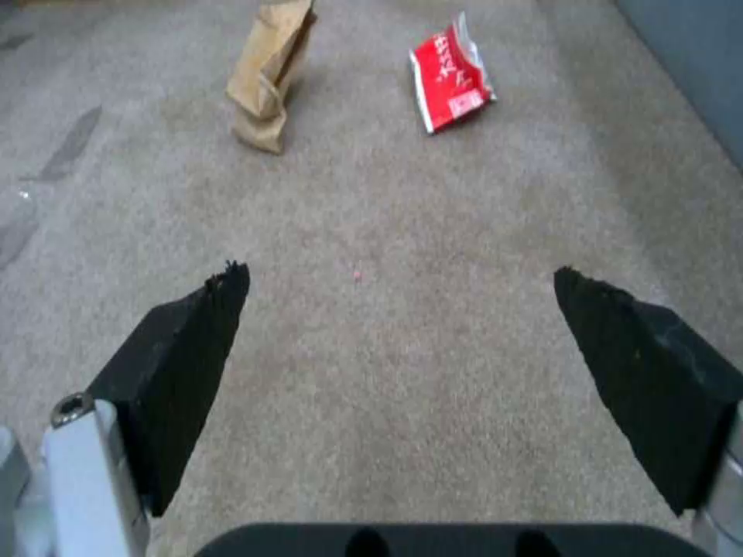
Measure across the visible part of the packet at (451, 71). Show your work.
True span ≈ 9.4 cm
Opposite edges: (414, 86), (482, 59)
Span in pixels = √((482 - 414)² + (86 - 59)²) = 73 px
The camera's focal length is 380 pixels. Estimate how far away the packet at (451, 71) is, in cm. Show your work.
Depth = focal length × true span / span in pixels = 380 × 9.4 / 73 = 48.9 cm
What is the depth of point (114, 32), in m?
0.720
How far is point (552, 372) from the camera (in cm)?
28.9
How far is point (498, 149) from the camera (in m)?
0.443
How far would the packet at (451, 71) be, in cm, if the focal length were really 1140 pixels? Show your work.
Depth = focal length × true span / span in pixels = 1140 × 9.4 / 73 = 146.8 cm
